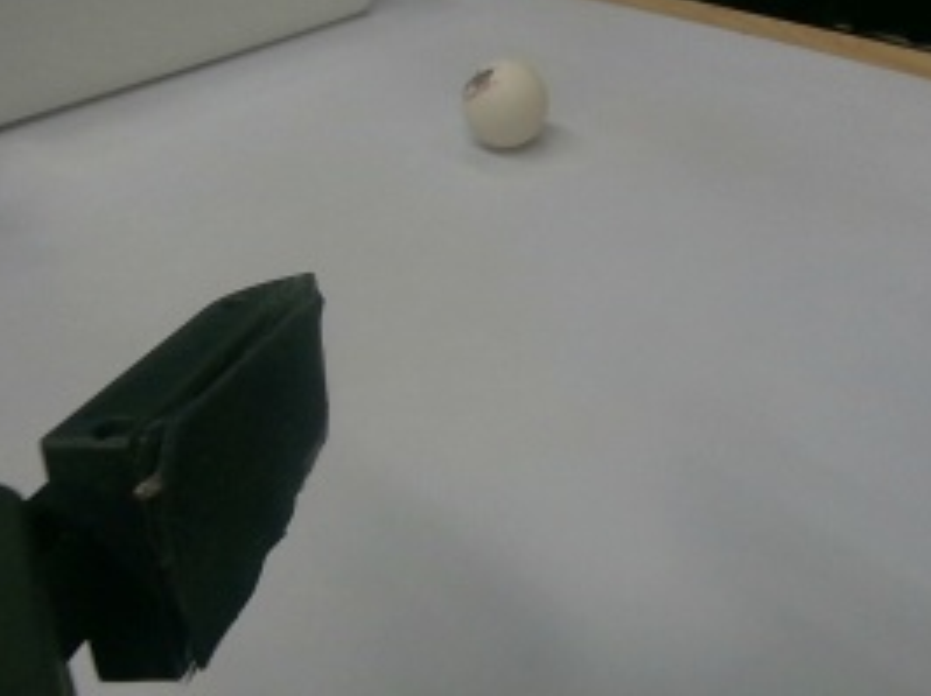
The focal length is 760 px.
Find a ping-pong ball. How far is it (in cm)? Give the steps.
Location: (509, 89)
Edges: (505, 61), (505, 148)
Apparent size = 148 - 61 = 87 px
True size ~ 3.9 cm
Depth = focal length * true size / apparent size = 760 * 3.9 / 87 = 34.1 cm
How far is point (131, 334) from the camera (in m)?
0.260
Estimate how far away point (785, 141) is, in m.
0.372
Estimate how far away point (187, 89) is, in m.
0.422
